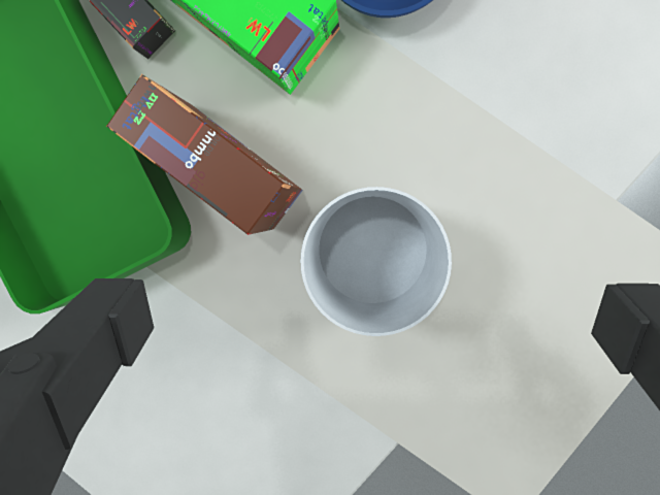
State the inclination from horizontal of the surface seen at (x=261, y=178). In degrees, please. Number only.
0

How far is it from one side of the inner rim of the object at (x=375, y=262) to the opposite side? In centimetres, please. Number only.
7.0

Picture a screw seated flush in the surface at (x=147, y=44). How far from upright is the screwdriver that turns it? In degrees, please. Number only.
90

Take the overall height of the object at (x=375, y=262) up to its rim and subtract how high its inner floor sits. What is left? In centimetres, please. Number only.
6.9

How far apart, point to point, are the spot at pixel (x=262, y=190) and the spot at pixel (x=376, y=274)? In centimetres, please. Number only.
10.2

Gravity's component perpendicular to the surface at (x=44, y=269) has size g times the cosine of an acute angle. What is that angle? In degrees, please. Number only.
0

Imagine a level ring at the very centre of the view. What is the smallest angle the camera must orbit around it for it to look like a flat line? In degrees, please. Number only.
84

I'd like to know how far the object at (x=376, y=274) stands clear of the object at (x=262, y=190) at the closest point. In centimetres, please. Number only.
2.2

